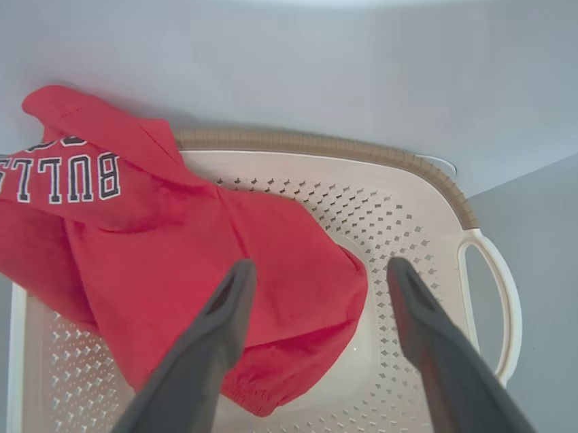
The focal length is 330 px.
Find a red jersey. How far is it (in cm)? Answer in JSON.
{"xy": [158, 262], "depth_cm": 21.0}
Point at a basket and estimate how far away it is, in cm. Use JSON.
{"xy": [362, 154], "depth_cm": 23.9}
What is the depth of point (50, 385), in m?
0.20
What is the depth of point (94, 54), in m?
0.16
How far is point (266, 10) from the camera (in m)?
0.13
